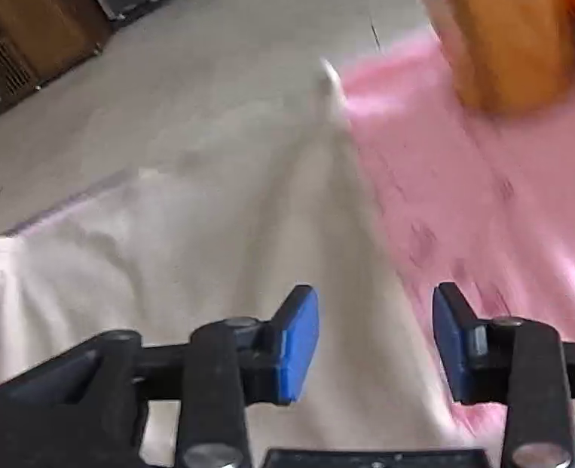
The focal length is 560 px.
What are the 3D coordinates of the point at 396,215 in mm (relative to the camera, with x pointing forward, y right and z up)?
(343, 67, 11)

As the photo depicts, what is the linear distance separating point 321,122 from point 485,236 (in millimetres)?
169

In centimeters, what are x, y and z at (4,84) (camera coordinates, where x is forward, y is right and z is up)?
(223.4, -129.2, 61.3)

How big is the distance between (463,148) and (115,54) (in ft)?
6.392

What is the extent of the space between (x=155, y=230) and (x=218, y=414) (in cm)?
38.6

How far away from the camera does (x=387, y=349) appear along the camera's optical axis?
0.283 m

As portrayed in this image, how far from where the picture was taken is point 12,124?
2.147 metres

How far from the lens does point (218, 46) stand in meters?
1.601

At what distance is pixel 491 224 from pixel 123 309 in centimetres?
26.6

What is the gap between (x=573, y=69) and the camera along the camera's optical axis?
1.045 ft

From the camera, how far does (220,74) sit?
1477mm

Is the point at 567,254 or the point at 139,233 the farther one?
the point at 139,233

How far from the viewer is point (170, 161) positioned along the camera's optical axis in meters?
0.492

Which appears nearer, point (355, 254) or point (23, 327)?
point (355, 254)

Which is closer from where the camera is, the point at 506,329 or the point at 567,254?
the point at 506,329

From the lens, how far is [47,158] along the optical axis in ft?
5.598

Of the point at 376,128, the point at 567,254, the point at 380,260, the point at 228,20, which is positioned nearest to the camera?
the point at 567,254

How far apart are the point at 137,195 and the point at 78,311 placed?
4.61 inches

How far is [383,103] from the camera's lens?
41.1 centimetres

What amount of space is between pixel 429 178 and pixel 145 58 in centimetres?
169.3

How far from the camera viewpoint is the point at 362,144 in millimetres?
397

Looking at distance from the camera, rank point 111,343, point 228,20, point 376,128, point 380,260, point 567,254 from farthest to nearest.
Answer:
1. point 228,20
2. point 376,128
3. point 380,260
4. point 567,254
5. point 111,343

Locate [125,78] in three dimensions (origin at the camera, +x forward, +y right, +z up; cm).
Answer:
(180.7, -56.3, 50.9)
